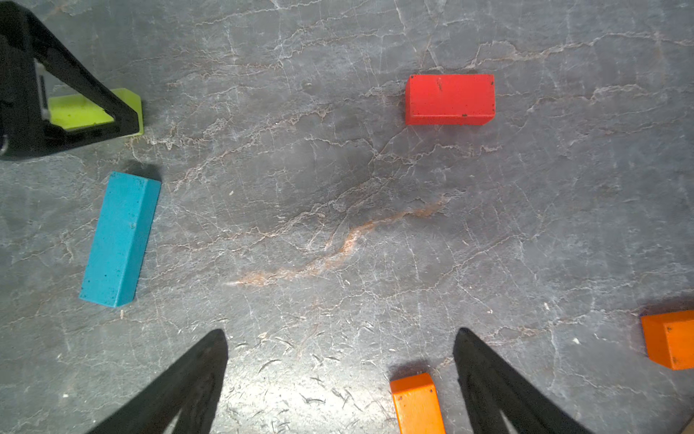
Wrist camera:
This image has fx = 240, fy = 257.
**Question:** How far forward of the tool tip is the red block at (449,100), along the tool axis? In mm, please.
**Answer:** Roughly 129mm.

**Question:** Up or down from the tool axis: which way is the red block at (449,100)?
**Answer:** Up.

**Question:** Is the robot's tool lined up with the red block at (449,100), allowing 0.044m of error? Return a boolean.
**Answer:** False

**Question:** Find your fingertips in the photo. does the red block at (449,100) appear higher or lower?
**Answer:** Higher.

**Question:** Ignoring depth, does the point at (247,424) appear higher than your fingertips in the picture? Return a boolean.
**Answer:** False.

